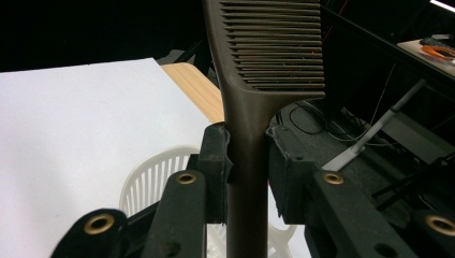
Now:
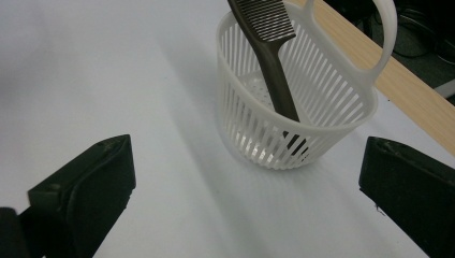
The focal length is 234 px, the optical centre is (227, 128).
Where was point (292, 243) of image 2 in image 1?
out of view
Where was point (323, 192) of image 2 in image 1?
out of view
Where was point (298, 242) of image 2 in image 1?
out of view
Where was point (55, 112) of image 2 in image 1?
out of view
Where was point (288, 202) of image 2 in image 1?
out of view
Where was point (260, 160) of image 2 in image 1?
out of view
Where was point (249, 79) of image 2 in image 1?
hidden
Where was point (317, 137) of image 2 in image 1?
out of view
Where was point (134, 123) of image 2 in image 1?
out of view
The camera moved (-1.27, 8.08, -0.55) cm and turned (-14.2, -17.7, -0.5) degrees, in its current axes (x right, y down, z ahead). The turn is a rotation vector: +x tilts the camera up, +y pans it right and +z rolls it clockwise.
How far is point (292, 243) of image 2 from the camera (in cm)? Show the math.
Same point in image 1: out of view, so can't triangulate
Depth by eye ≈ 19.6 cm
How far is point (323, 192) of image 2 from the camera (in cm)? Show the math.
Same point in image 1: out of view, so can't triangulate
Depth by eye ≈ 22.0 cm
